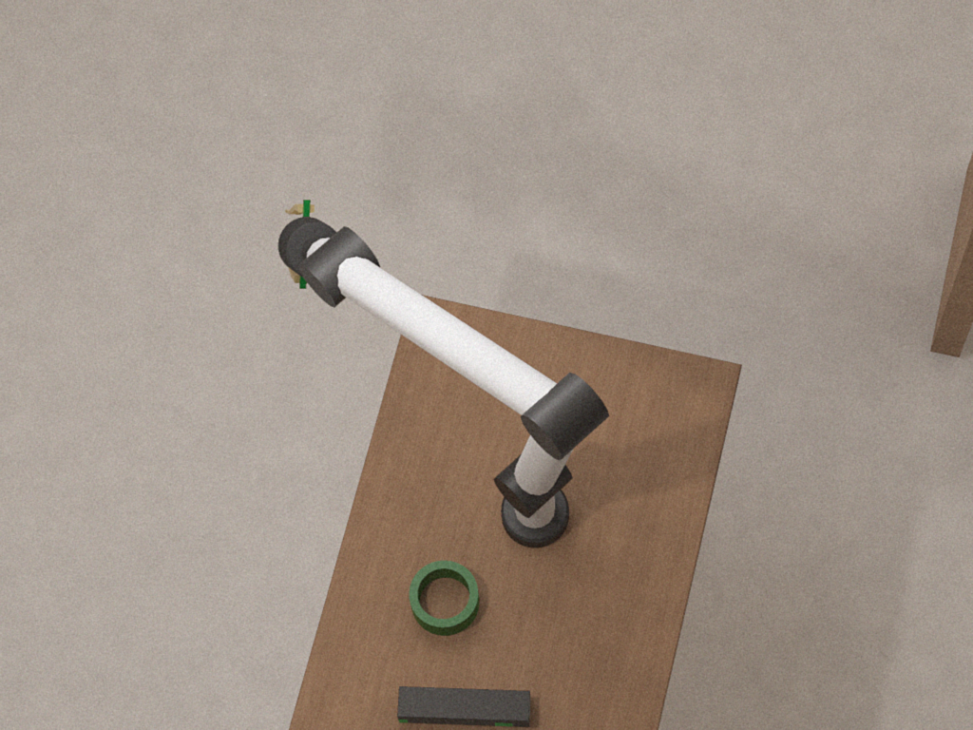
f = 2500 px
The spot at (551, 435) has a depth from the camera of 3.1 m.
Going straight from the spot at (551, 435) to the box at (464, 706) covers 0.6 m.
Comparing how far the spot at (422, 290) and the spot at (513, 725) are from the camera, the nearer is the spot at (513, 725).
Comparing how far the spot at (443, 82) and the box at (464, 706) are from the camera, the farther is the spot at (443, 82).
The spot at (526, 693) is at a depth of 3.6 m.
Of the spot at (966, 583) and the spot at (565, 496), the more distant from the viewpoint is the spot at (966, 583).
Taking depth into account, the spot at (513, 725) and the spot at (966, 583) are 1.2 m apart.
